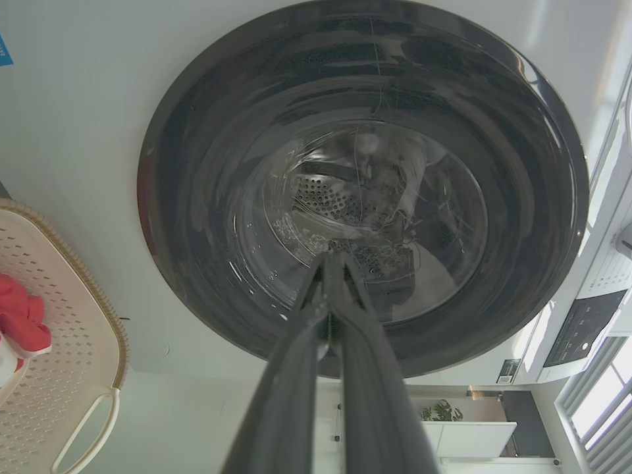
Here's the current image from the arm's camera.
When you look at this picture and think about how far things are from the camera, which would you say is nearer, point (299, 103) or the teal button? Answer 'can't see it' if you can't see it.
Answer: can't see it
Locate the basket with one point. Answer 'can't see it' if you can't see it.
Answer: (70, 328)
Could you estimate how far point (22, 187) is from the camera, in inches?
Answer: Around 15.5 inches.
